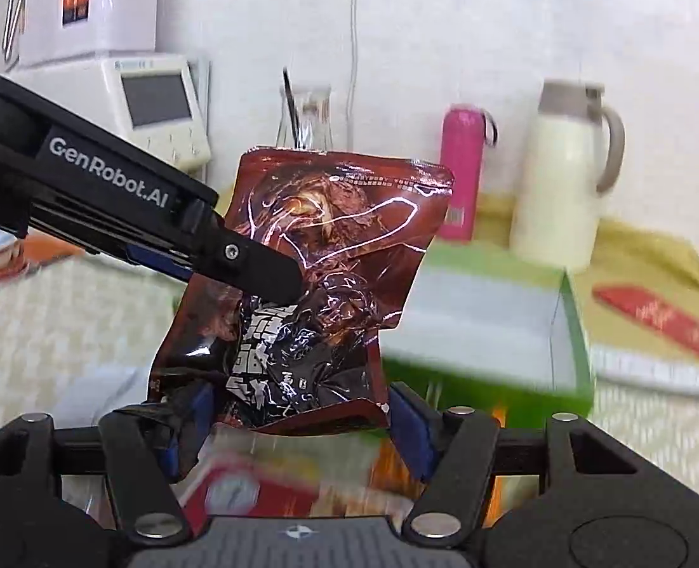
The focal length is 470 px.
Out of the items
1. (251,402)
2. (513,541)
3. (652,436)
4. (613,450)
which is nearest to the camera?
(513,541)

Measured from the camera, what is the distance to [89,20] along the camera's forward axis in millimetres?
623

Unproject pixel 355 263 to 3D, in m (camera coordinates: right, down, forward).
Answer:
(0.002, -0.007, 0.168)

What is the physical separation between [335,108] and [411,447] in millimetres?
748

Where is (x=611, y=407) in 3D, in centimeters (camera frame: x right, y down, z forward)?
(21.3, 9.9, 33.2)

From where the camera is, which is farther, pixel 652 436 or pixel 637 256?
pixel 637 256

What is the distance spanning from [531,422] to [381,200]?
0.162 metres

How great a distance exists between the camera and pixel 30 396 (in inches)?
11.36

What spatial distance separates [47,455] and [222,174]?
884mm

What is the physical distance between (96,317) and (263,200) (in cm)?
32.1

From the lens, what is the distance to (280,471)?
24.2cm

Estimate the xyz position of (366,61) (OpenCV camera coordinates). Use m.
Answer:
(0.035, -0.366, 0.725)

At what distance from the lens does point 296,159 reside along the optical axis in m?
0.178

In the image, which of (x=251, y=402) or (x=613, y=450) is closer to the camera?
(x=613, y=450)

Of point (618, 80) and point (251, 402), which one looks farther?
point (618, 80)

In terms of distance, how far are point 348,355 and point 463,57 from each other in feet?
2.178

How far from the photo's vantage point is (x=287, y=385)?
0.497 ft

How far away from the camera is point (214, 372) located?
15.4cm

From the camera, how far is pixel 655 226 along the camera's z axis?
65.4 centimetres

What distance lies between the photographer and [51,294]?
44.2 centimetres

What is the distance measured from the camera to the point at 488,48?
65.3 cm

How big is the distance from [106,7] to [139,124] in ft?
0.732

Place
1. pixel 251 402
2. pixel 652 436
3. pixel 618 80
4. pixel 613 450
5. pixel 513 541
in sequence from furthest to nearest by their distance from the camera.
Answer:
pixel 618 80 → pixel 652 436 → pixel 251 402 → pixel 613 450 → pixel 513 541
